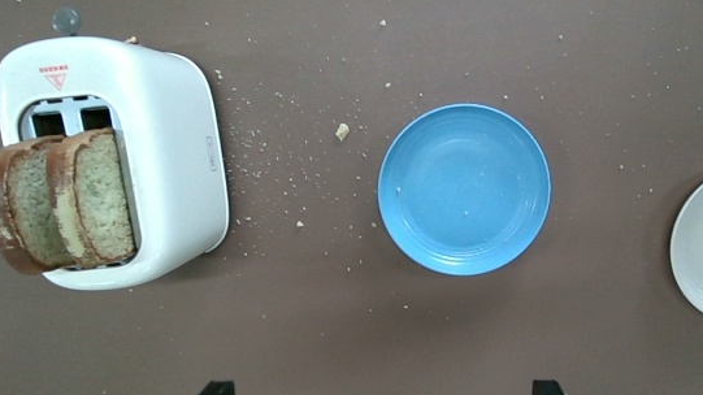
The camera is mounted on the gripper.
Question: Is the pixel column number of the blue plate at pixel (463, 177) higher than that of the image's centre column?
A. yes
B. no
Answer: A.

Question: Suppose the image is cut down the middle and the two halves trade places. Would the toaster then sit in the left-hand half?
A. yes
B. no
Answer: B.

